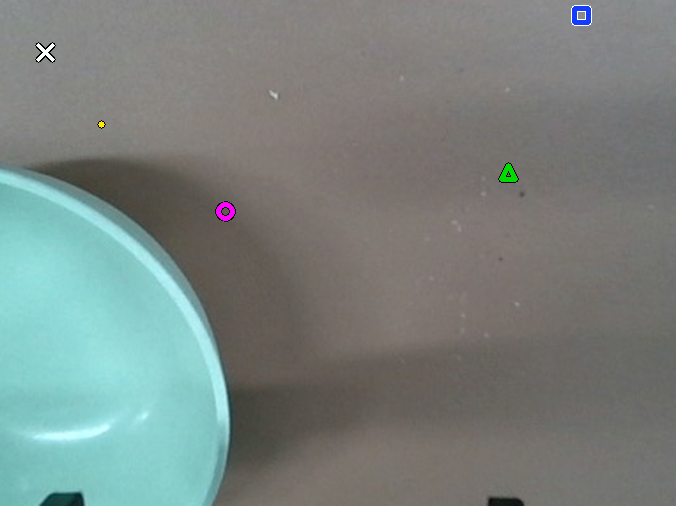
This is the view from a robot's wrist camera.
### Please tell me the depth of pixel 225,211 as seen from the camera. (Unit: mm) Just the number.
221

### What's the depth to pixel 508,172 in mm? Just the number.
222

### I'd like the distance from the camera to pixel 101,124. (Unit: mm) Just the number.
211

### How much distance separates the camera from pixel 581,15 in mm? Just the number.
209

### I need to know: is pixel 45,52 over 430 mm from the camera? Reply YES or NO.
NO.

